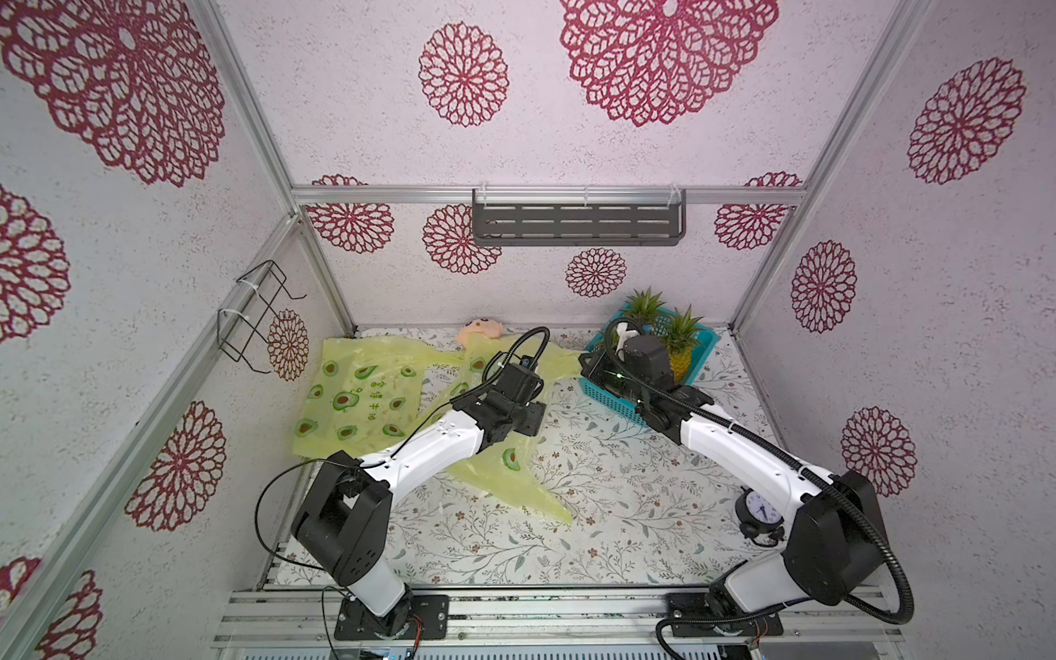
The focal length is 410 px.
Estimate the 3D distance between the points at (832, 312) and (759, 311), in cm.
28.7
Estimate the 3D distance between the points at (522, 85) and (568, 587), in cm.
98.0
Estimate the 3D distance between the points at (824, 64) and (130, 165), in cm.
117.3
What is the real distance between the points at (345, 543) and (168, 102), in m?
0.735
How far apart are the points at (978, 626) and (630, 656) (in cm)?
52.3
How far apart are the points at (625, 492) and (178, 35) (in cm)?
116.3
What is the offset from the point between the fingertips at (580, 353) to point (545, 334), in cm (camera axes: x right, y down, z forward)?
-7.5, -3.3, -8.5
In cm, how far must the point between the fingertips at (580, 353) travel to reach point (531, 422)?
17.2
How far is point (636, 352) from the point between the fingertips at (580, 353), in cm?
21.4
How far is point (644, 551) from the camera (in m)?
0.834
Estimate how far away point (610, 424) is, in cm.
102.8
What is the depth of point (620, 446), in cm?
98.6
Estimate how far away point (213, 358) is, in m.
0.698
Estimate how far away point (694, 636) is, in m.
0.735
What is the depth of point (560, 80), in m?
0.788
